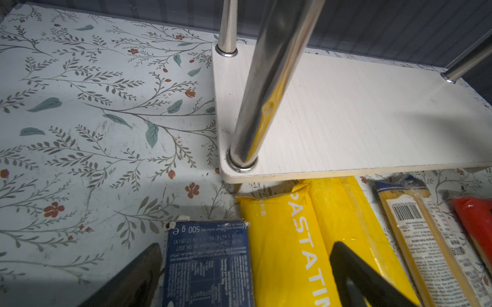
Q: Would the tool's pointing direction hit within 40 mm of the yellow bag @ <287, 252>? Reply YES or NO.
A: NO
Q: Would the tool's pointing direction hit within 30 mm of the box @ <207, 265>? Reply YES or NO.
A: NO
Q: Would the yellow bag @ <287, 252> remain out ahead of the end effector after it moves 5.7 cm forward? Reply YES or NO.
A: NO
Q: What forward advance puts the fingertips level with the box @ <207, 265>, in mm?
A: Roughly 24 mm ahead of the tips.
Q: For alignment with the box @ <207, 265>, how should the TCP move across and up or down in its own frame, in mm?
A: The gripper should go 32 mm to the left and 52 mm down.
